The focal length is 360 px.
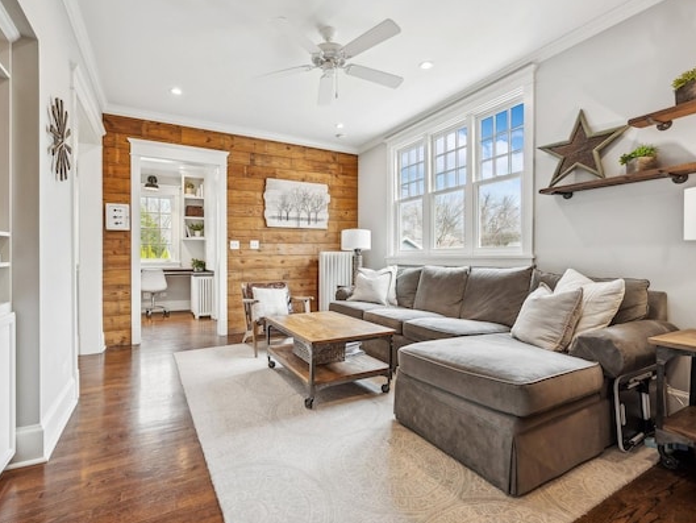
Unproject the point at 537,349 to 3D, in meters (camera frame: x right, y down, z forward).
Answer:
(1.09, 0.51, 2.18)

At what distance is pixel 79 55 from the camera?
2803 mm

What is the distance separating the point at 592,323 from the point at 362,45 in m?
2.35

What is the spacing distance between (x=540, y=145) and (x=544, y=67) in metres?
0.65

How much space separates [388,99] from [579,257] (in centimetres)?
248

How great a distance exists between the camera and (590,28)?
113 inches

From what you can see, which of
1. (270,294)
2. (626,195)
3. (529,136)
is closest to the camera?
(626,195)

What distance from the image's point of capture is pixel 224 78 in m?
3.49

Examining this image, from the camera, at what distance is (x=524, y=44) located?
308cm

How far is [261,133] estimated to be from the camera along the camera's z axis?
16.3ft

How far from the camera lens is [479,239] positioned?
401 cm

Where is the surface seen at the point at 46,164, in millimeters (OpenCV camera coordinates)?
(-1673, -539, 1941)

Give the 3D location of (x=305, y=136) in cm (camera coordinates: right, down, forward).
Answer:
(-62, -179, 522)

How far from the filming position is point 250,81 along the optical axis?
3.54 metres

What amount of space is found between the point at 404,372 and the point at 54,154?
2.46 metres

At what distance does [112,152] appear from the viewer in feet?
13.4

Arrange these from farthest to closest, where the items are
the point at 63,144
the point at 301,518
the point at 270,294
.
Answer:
the point at 270,294 → the point at 63,144 → the point at 301,518

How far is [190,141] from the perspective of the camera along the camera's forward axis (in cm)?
453

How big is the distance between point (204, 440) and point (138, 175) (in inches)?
134

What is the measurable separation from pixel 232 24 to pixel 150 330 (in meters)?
4.11

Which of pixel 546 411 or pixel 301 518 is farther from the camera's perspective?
pixel 546 411

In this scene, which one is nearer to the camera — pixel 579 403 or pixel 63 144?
pixel 579 403

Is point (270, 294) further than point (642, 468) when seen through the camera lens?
Yes
